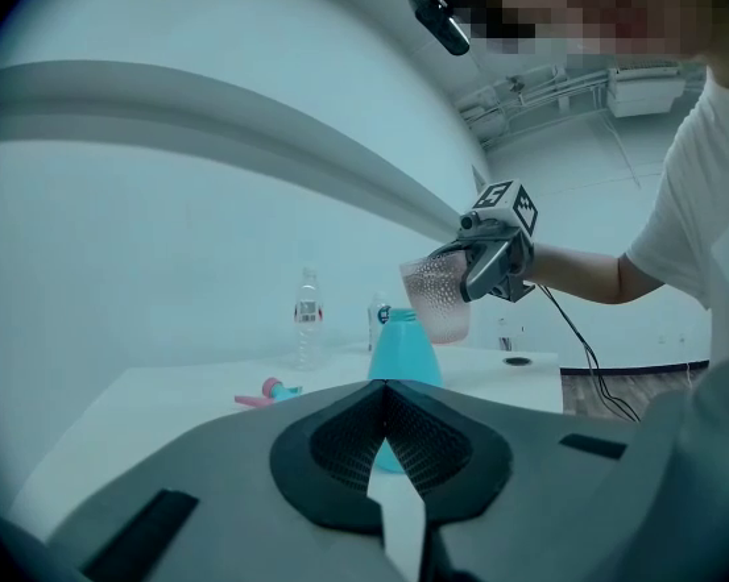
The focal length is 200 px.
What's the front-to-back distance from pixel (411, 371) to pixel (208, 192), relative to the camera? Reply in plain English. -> Close to 31.2 centimeters.
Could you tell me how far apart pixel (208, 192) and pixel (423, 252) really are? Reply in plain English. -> Approximately 105.7 centimeters.
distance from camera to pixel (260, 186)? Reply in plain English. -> About 56.0 centimeters.
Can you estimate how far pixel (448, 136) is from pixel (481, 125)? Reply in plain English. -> My estimate is 127.0 centimeters.
